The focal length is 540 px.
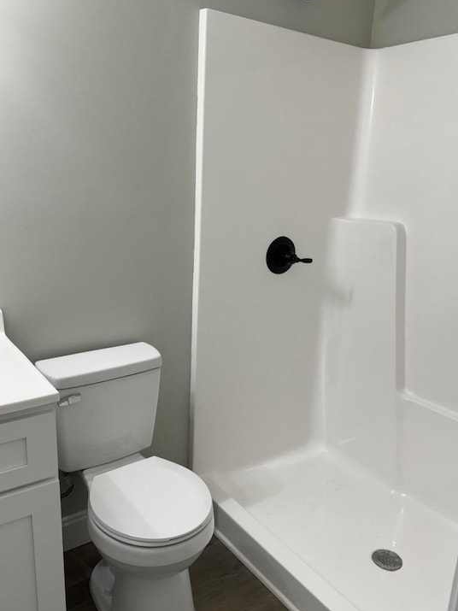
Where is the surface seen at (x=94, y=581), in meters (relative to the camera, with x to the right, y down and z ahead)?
(-0.44, 0.90, 1.73)

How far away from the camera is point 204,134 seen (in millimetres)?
1850

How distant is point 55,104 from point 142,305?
70cm

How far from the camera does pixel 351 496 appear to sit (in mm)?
2184

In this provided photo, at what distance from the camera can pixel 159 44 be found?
1.71m

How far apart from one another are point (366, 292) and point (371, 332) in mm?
168

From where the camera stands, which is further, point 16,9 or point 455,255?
point 455,255

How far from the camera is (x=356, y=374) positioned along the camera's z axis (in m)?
2.31

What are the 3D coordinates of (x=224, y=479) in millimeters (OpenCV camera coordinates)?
(-19, 715, 2180)

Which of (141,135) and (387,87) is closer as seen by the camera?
(141,135)

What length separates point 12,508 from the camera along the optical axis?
1201mm

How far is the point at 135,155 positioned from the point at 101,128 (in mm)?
138

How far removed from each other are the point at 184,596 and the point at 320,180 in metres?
1.60

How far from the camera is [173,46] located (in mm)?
1742

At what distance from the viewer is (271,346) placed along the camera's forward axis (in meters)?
2.23

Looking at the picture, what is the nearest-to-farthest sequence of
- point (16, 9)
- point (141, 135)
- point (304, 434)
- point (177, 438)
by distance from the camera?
point (16, 9)
point (141, 135)
point (177, 438)
point (304, 434)

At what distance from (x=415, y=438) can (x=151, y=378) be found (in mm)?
1100

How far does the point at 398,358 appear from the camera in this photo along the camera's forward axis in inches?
85.3

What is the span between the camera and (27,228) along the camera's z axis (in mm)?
1608

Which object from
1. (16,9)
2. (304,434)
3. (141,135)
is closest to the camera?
(16,9)

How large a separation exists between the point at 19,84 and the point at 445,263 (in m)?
1.55

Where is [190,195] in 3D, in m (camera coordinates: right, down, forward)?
(-0.14, -0.39, 1.90)

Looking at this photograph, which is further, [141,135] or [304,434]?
[304,434]
